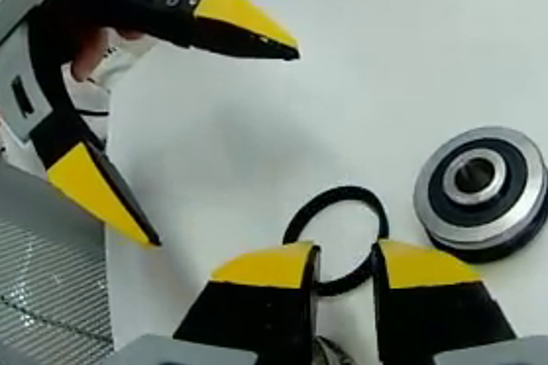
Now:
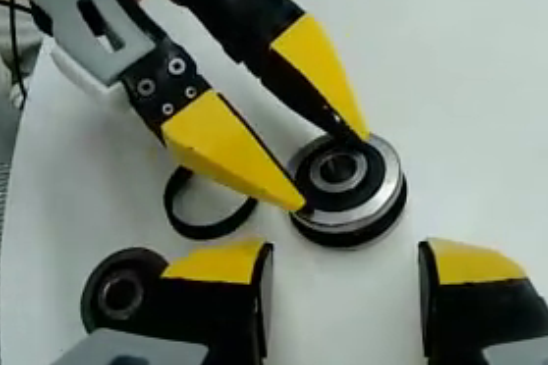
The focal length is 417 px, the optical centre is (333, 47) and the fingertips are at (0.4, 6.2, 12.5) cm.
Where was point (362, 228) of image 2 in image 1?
[515, 236]
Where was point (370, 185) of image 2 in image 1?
[513, 186]
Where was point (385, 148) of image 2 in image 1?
[520, 139]
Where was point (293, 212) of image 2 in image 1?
[433, 233]
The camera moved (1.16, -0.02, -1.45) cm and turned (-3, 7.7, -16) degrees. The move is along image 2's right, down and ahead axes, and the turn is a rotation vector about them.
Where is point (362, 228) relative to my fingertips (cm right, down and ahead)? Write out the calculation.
In image 1: (515, 236)
Lens distortion: too large to triangulate
Depth ≈ 12.5 cm
Right of the camera ≈ 0.9 cm
Down from the camera ≈ 5.9 cm
From the fingertips = (right, down, depth) - fingertips = (0.9, 5.9, 12.5) - (0.4, 6.2, 12.5) = (0.5, -0.3, 0.0) cm
Between the fingers? yes
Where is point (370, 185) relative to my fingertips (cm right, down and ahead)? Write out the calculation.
In image 1: (513, 186)
Lens distortion: too large to triangulate
Depth ≈ 13.1 cm
Right of the camera ≈ 1.2 cm
Down from the camera ≈ 4.5 cm
From the fingertips = (right, down, depth) - fingertips = (1.2, 4.5, 13.1) - (0.4, 6.2, 12.5) = (0.8, -1.7, 0.6) cm
Between the fingers? maybe
